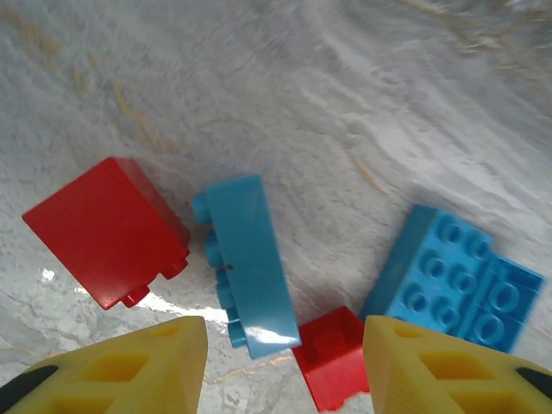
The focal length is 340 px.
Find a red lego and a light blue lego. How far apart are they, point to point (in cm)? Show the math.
Red lego: pixel (108, 224), depth ≈ 10.4 cm
Light blue lego: pixel (240, 246), depth ≈ 11.4 cm
Difference across the image ≈ 4.0 cm
Depth difference = 11.4 − 10.4 = 1.0 cm
Straight-line distance = √(difference across the image² + depth difference²) = √(4.0² + 1.0²) = 4.1 cm
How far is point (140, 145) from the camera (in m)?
0.13
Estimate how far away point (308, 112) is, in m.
0.14
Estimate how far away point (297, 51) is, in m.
0.14
